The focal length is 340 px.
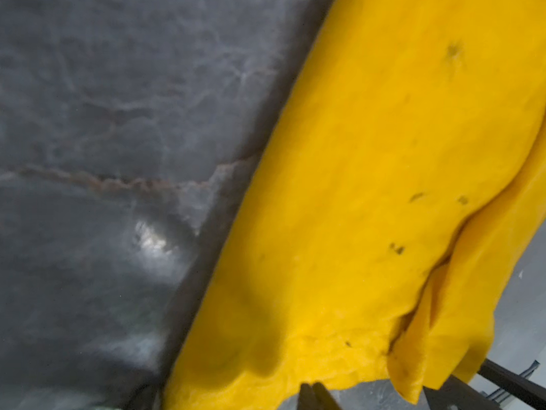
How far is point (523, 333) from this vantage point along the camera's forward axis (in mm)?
446

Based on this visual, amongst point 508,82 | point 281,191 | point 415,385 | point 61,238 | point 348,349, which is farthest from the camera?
point 415,385

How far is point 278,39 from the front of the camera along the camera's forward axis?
0.068m

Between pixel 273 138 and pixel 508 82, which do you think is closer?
pixel 273 138

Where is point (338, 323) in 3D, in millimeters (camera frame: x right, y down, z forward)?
(23, 41, 129)

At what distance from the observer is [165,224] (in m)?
0.073

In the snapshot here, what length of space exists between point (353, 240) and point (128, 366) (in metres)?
0.071

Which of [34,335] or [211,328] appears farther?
[211,328]

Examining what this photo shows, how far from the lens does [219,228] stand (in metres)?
0.082

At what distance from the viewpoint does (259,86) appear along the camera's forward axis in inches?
2.79

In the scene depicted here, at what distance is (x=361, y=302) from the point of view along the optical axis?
0.430 feet

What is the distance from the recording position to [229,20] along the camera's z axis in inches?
2.41

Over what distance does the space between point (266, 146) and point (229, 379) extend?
6.4 centimetres

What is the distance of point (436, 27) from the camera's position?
8.3 centimetres

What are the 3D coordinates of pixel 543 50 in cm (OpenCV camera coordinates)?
(8.1, -4.4, 11.5)

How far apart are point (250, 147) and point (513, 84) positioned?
0.294 ft

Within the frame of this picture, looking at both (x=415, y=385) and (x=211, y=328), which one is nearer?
(x=211, y=328)

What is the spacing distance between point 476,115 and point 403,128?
3.3cm

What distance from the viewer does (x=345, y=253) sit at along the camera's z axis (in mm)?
108

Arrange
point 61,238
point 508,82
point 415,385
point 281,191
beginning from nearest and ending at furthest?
point 61,238 → point 281,191 → point 508,82 → point 415,385

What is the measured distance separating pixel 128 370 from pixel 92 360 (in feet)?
0.038

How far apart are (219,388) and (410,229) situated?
0.260 ft

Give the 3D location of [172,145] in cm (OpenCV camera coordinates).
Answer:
(-2.0, -1.1, 6.5)
